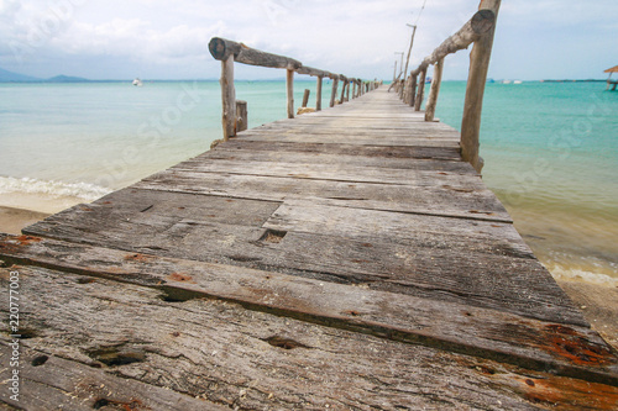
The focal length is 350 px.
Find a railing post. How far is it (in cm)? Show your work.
Pixel: (228, 98)
Edges: (228, 57), (229, 137)
Apparent size = sqrt((229 - 228)^2 + (137 - 57)^2) = 80 px
Actual size ≈ 70.9 cm
Depth = focal length * actual size / apparent size = 350 * 70.9 / 80 = 310.2 cm
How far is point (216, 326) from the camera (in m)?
1.12
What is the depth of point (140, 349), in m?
1.07
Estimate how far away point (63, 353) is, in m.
1.05
